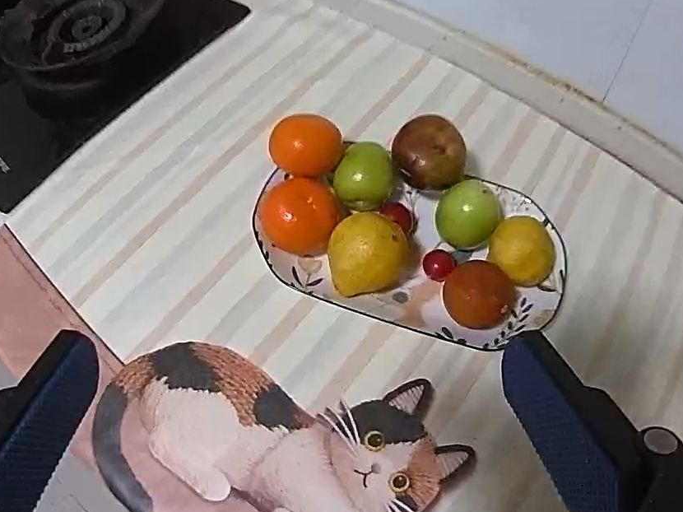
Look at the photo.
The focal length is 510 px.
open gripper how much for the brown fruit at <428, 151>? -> ~59 mm
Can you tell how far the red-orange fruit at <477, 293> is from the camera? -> ~348 mm
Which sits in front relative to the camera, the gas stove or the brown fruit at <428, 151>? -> the brown fruit
